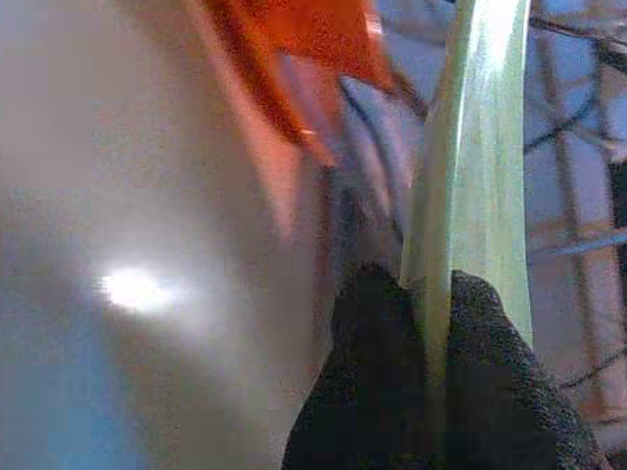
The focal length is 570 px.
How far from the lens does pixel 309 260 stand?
28.5 cm

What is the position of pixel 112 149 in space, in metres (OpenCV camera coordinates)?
(-0.051, -0.022, 0.149)

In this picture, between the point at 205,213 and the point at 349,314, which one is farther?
the point at 205,213

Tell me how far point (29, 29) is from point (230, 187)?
9.4 centimetres

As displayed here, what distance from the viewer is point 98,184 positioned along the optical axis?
0.139 m

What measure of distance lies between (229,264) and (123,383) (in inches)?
2.80

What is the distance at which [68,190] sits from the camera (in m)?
0.127

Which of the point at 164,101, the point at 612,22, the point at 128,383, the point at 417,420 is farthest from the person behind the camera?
the point at 612,22

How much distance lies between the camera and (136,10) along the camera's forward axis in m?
0.183

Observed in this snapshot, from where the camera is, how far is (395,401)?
63 mm

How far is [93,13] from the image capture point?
0.519 ft

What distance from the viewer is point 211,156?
0.675 feet

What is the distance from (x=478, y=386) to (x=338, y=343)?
19 millimetres

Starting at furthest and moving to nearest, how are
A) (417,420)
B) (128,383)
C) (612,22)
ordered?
(612,22) > (128,383) > (417,420)

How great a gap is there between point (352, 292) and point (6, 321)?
2.59 inches

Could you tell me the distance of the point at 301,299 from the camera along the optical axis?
0.260 metres

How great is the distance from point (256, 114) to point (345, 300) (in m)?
0.199

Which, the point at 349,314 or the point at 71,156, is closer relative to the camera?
the point at 349,314

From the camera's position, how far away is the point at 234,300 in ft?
0.625

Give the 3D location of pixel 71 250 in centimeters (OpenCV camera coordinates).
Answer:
(-5.1, 0.4, 12.4)

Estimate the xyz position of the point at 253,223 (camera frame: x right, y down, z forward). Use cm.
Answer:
(-2.3, -0.4, 22.7)

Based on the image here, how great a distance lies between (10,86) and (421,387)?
103 mm

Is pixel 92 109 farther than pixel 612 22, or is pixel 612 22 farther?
pixel 612 22
